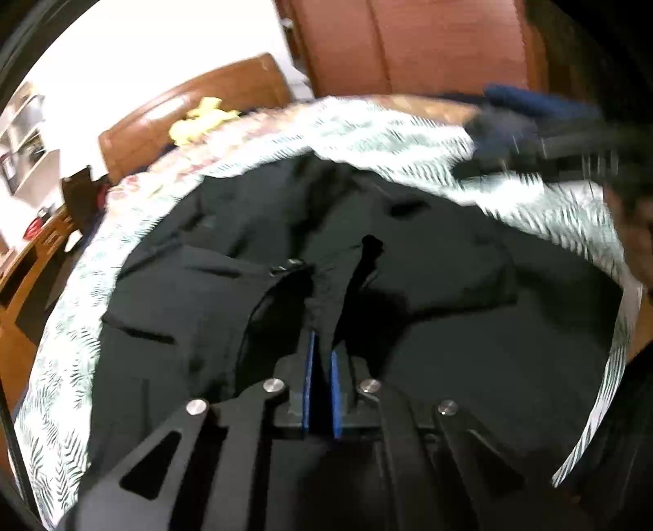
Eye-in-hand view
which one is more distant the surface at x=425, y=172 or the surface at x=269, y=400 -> surface at x=425, y=172
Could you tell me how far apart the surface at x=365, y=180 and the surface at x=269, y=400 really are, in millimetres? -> 309
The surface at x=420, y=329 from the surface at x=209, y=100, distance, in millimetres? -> 1823
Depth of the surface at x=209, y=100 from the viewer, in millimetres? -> 1262
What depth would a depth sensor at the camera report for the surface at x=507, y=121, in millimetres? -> 293
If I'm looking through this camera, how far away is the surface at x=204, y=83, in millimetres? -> 1269
